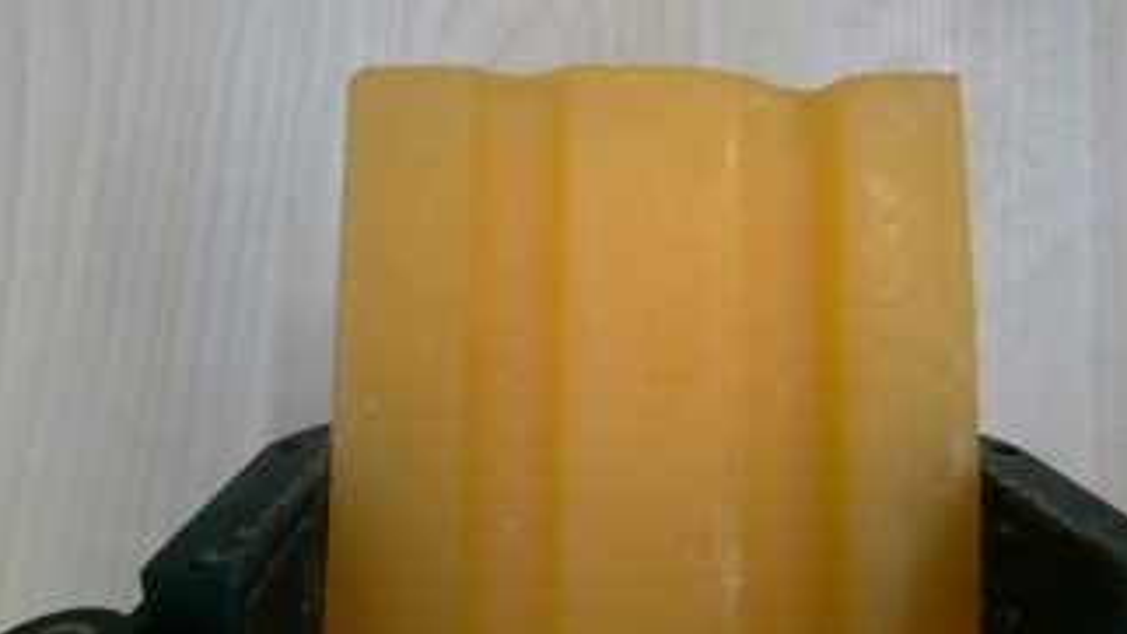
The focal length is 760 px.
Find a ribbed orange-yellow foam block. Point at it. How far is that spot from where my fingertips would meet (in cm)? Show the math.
Where the fingertips would meet: pixel (632, 471), depth ≈ 11.4 cm
Ribbed orange-yellow foam block: pixel (652, 586), depth ≈ 7.1 cm
Ahead = object depth - fingertip depth = 7.1 - 11.4 = -4.3 cm
Right of the fingertips ≈ -0.2 cm
Down from the fingertips ≈ 0.8 cm
Distance = √(ahead² + right² + down²) = √((-4.3)² + (-0.2)² + 0.8²) = 4.4 cm
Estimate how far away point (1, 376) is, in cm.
16.9
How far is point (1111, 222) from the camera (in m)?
0.172
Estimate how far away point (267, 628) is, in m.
0.068
